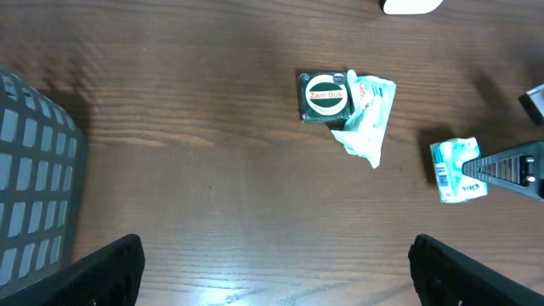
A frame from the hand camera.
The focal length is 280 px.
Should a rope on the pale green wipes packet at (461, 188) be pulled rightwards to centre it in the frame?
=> no
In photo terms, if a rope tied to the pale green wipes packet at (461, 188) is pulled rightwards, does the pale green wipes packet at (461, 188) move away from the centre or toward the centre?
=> away from the centre
